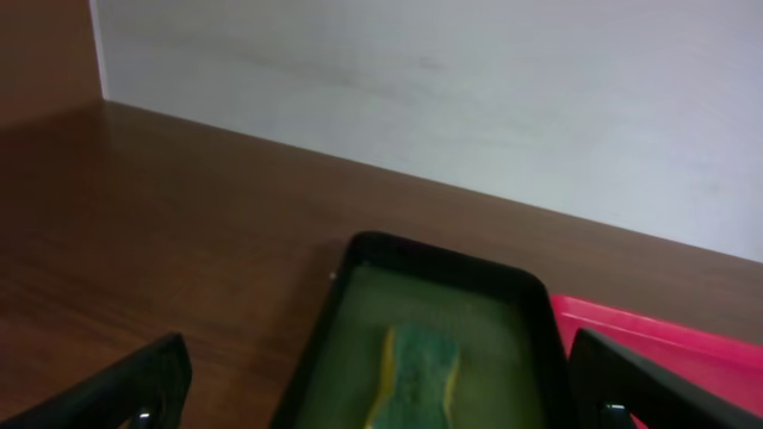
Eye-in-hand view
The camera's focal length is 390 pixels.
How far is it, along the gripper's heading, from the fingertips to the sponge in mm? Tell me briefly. Around 134 millimetres forward.
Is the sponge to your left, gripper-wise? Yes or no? No.
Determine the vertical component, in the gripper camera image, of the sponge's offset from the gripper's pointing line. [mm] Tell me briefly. You need 141 millimetres down.
